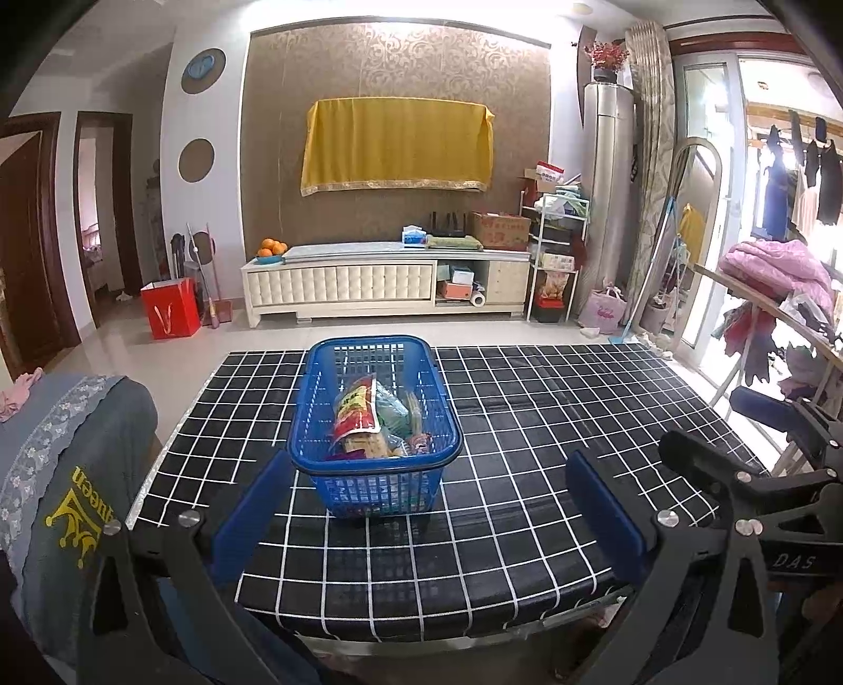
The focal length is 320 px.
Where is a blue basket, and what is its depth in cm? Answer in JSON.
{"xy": [396, 486], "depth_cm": 31.9}
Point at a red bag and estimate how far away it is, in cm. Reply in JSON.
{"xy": [168, 301], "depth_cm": 150.7}
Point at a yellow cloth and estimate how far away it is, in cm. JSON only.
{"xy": [361, 141], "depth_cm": 159.8}
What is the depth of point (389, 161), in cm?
169.5
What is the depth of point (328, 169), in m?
1.655
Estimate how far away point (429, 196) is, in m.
1.894
